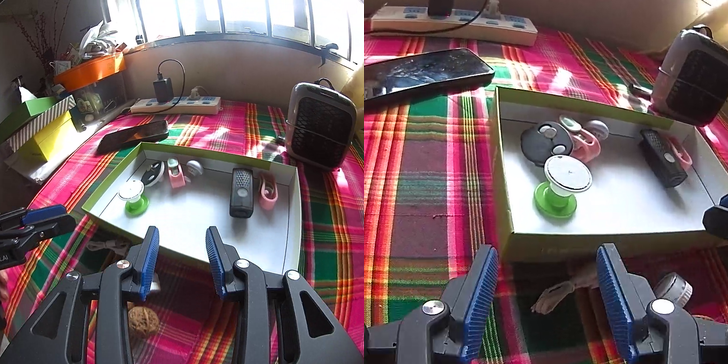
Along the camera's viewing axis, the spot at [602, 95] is 364 mm out.
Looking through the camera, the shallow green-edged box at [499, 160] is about 180 mm away.
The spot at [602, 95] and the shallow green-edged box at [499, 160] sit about 234 mm from each other.
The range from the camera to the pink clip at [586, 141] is 253 mm.
